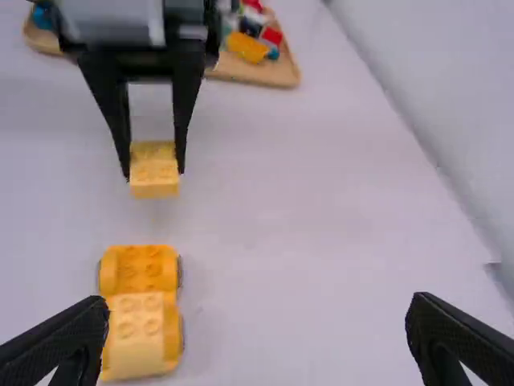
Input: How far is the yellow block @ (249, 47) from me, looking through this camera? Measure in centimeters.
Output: 48.8 centimeters
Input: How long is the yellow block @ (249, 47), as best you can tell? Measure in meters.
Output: 0.066 meters
